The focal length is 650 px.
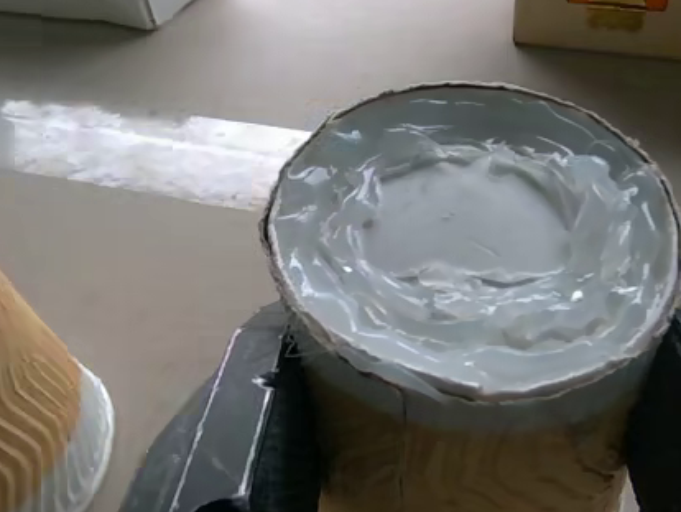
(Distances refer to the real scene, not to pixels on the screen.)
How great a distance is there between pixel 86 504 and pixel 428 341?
0.148 metres

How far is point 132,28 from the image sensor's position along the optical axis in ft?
1.298

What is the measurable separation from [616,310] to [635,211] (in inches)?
0.57

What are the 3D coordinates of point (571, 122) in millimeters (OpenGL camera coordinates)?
(31, 18, -85)

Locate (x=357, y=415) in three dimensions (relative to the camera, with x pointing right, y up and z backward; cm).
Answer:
(0.2, -1.7, -7.0)

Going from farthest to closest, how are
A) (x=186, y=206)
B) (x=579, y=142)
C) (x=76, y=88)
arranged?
(x=76, y=88), (x=186, y=206), (x=579, y=142)

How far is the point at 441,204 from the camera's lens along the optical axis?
0.261 ft

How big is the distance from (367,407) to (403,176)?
3.0cm

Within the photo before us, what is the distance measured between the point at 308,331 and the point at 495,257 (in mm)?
23

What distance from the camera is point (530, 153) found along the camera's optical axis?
83 millimetres

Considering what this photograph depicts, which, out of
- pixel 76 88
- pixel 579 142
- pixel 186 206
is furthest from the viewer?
pixel 76 88

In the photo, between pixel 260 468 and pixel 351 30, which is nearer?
pixel 260 468

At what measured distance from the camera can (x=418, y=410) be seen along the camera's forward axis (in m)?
0.064

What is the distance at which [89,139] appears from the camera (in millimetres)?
313

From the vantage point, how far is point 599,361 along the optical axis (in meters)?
0.063

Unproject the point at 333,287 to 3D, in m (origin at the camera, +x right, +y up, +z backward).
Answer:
(-0.001, -0.003, -0.072)

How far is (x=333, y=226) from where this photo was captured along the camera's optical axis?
7.7cm

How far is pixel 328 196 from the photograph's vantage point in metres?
0.080

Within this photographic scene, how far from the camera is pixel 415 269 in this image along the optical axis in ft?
0.242

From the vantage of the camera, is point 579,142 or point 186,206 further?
point 186,206

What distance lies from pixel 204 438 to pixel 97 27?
39.4cm

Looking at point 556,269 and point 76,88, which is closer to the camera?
point 556,269
